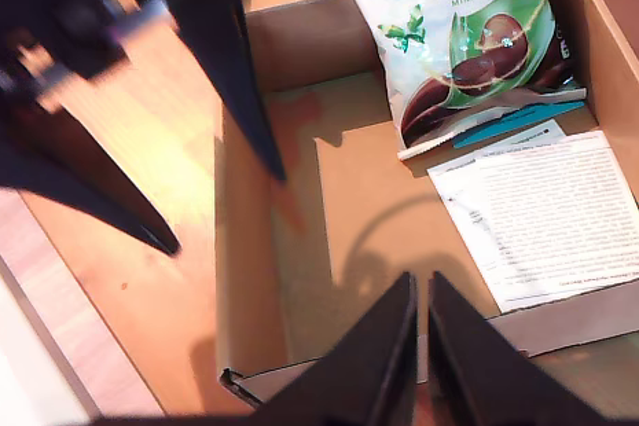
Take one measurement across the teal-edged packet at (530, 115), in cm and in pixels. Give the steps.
Physical size ≈ 7.5 cm
Opposite edges: (453, 145), (573, 100)
Size in the image = √((573 − 453)² + (145 − 100)²) = 128 px
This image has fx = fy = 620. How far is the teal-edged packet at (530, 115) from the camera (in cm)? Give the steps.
Depth = focal length × physical size / size in the image = 620 × 7.5 / 128 = 36.3 cm
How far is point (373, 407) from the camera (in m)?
0.080
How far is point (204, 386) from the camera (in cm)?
29.4
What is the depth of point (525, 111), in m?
0.360
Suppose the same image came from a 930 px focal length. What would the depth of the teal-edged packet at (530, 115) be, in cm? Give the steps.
Depth = focal length × physical size / size in the image = 930 × 7.5 / 128 = 54.5 cm
